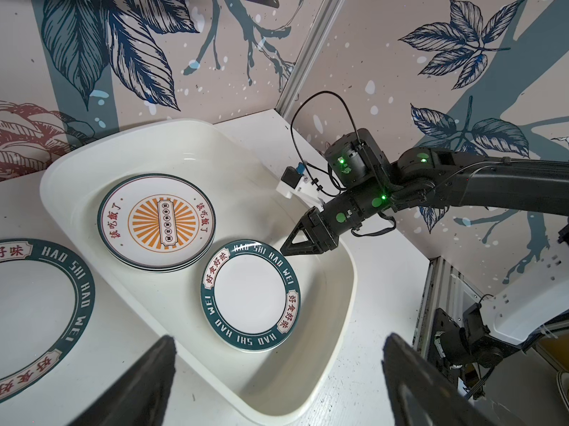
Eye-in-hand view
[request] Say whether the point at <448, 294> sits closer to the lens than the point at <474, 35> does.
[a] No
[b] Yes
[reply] a
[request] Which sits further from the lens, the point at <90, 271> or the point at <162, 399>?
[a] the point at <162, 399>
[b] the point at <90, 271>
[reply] b
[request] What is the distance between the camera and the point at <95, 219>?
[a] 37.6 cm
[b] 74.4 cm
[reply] a
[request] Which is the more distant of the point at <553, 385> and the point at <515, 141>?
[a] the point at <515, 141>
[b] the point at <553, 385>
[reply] b
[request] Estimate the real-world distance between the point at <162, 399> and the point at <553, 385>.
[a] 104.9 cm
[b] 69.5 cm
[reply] a
